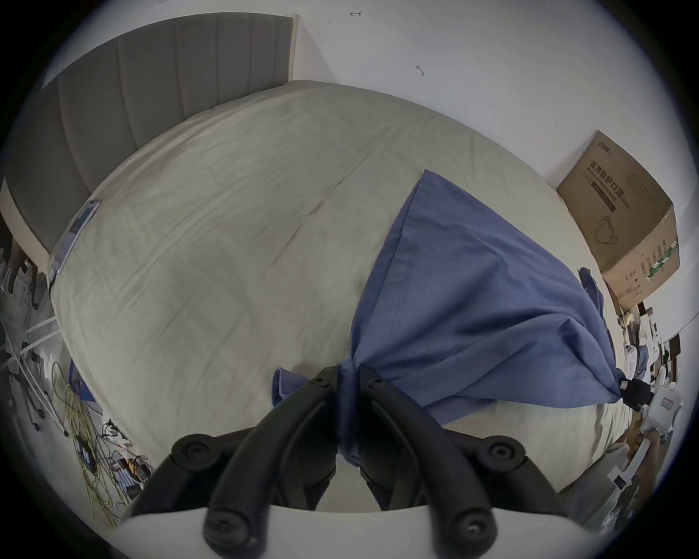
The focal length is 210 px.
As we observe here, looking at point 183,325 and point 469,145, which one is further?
point 469,145

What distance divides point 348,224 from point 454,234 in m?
0.124

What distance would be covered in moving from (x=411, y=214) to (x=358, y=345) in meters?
0.160

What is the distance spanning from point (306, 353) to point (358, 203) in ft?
0.534

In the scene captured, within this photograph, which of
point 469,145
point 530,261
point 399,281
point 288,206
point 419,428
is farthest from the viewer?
point 469,145

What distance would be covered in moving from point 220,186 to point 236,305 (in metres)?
0.162

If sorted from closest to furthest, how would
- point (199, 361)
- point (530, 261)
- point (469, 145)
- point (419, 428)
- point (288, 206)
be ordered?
point (419, 428) < point (199, 361) < point (288, 206) < point (530, 261) < point (469, 145)

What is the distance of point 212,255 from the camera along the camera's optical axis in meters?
0.157

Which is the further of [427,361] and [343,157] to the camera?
[343,157]

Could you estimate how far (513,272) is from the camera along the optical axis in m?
0.203

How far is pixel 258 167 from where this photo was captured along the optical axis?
0.227 metres

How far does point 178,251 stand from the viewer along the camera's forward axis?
152 mm

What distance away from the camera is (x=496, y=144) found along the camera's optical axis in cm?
63.8

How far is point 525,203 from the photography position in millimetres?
351

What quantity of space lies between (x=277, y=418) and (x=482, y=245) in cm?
25.3

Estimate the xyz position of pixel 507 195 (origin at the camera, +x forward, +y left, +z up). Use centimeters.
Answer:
(33.5, -33.7, 18.2)

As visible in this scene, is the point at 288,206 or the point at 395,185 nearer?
the point at 288,206

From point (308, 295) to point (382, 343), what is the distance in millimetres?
66

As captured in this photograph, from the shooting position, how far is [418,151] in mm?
328

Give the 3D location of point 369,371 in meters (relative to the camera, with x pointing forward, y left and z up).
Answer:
(0.100, -0.010, -0.047)

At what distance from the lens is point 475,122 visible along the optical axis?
649 millimetres

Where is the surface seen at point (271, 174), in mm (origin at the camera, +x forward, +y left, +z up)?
(222, 97, 130)

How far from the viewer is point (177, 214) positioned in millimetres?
172
